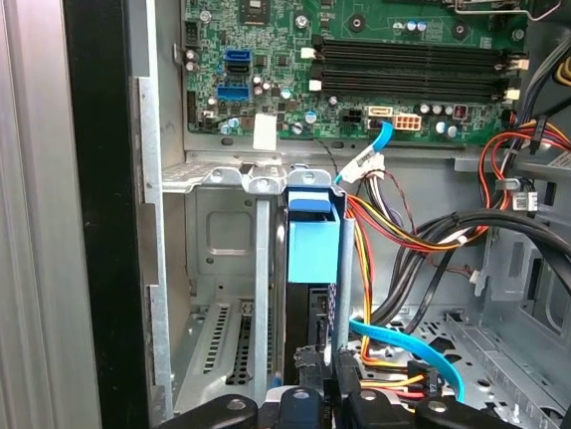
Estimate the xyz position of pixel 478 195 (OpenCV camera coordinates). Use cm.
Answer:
(16.2, -1.6, 32.4)

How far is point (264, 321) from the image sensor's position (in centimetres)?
17.6

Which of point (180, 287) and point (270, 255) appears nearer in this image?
point (270, 255)

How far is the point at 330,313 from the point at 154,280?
7.8 cm

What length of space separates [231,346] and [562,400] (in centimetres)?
21.0

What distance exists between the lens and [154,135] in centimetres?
14.5

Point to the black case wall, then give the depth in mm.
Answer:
[94,208], 142 mm

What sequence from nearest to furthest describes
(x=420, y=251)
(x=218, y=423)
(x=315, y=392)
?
(x=218, y=423) < (x=315, y=392) < (x=420, y=251)

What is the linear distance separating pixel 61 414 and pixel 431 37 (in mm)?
446

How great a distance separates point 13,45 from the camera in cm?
29.3

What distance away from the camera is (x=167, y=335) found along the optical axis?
16.1cm

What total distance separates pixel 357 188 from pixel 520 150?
12.5 centimetres

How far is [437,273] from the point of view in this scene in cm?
32.6

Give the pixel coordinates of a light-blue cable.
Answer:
(407, 342)

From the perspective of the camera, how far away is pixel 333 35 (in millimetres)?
282

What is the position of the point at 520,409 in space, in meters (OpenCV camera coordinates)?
(0.140, 0.116, 0.226)

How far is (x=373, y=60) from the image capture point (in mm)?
282

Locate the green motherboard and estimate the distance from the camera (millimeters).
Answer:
[377, 39], 284 millimeters

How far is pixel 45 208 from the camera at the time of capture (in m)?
0.32

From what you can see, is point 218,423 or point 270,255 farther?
point 270,255
